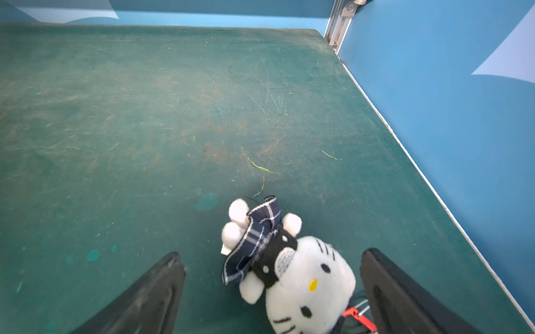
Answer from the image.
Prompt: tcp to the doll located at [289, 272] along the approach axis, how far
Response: The gripper's remaining advance to be level with the doll located at [289, 272] is 1.5cm.

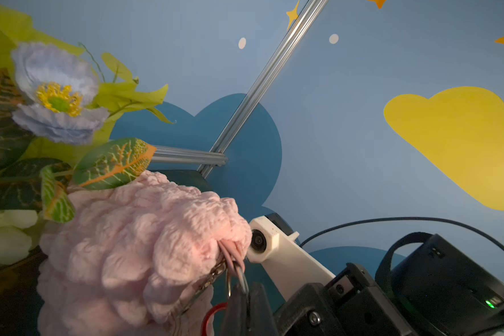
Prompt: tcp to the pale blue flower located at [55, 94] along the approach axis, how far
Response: The gripper's remaining advance to be level with the pale blue flower located at [55, 94] is 6.5cm.

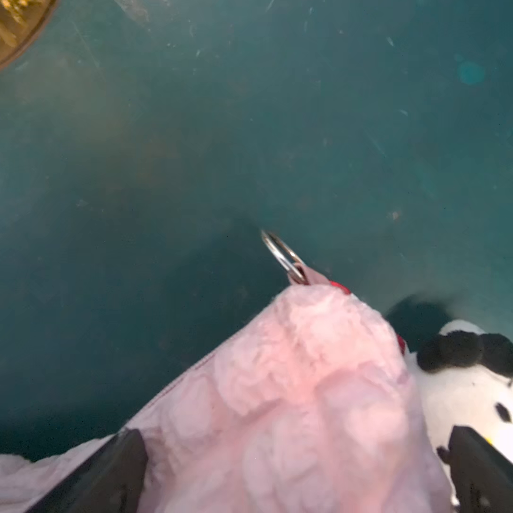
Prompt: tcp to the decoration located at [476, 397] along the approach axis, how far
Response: The gripper's remaining advance to be level with the decoration located at [476, 397] is 1.9cm.

